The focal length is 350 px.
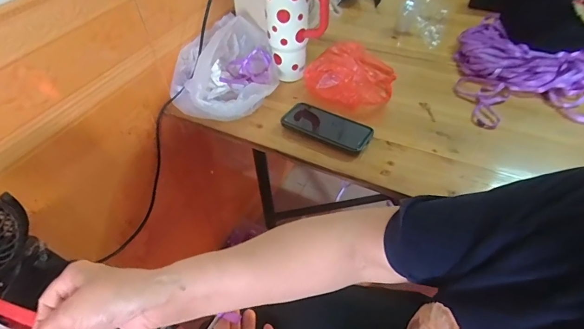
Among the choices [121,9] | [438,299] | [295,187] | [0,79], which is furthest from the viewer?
[295,187]

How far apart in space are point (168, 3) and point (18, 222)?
1.541 ft

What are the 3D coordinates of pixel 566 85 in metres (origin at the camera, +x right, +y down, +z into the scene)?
(0.536, -0.154, 0.689)

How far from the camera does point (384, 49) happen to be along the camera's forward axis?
0.849 meters

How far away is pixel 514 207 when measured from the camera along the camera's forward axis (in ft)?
0.816

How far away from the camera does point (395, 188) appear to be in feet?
1.854

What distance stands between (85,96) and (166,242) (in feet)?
1.823

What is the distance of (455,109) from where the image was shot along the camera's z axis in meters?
0.684

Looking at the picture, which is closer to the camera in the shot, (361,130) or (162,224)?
(361,130)

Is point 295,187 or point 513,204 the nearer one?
point 513,204

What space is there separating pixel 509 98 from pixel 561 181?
0.543m

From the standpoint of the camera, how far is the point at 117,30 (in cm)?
60.3

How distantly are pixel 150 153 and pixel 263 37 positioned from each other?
1.172 ft

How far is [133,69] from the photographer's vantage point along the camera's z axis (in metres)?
0.658

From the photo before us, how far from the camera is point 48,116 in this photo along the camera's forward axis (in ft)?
1.801

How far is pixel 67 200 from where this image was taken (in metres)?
0.640

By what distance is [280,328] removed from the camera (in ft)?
1.720

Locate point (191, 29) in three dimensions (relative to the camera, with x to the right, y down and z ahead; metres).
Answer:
(-0.220, -0.294, 0.768)

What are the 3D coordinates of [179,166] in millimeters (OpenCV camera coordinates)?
(-322, 6, 1015)

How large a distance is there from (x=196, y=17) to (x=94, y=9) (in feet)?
0.832

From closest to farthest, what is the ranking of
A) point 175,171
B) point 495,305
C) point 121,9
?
point 495,305 < point 121,9 < point 175,171

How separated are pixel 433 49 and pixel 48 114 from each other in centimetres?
79.0

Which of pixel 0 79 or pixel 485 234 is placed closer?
pixel 485 234
